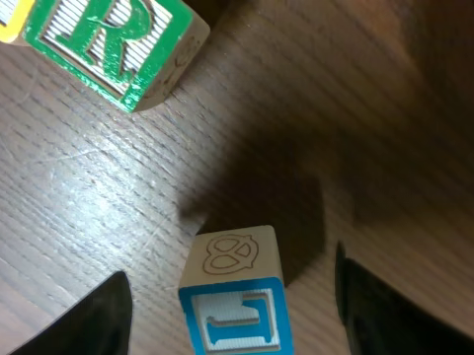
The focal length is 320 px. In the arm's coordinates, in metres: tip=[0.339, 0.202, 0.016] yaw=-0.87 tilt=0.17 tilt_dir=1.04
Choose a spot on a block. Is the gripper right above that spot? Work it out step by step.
Block: pixel (232, 300)
Going straight down, the gripper lands at: (223, 293)
Offset right in the picture ~ 0.003 m
Offset up in the picture ~ 0.001 m
Picture right, in the arm's axes = (cos(yaw), sin(yaw)) = (cos(-0.87), sin(-0.87)) = (0.645, -0.764)
Picture up, in the arm's axes = (-sin(yaw), cos(yaw)) = (0.764, 0.645)
Move = offset right * picture right + offset up * picture up = 0.003 * (0.645, -0.764) + 0.001 * (0.764, 0.645) = (0.003, -0.002) m
Goal = tip + move = (0.339, 0.202) + (0.003, -0.002) = (0.342, 0.200) m
Length of the move = sqrt(0.003**2 + (-0.002)**2) = 0.004 m
Lined up (within 0.02 m)? 0.004 < 0.02, so yes
